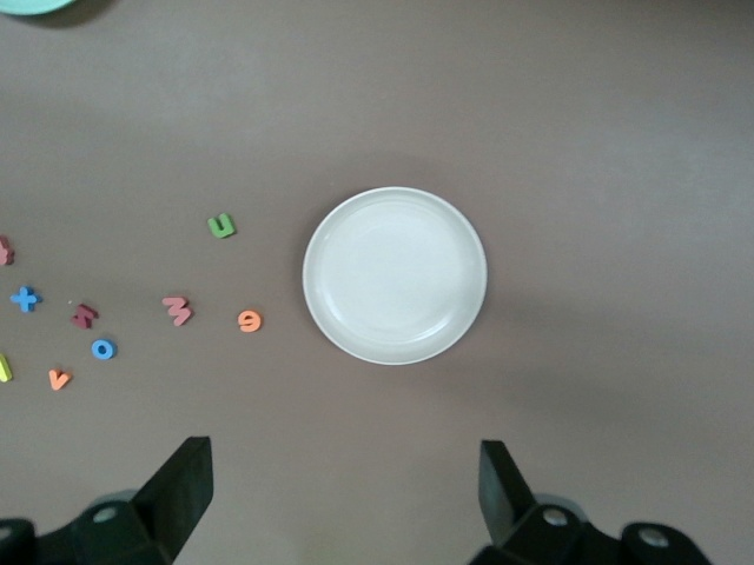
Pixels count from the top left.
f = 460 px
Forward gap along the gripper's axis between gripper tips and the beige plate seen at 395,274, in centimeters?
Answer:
35.7 cm.
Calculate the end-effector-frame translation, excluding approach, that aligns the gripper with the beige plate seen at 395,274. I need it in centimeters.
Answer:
Right 3.1 cm and up 2.9 cm.
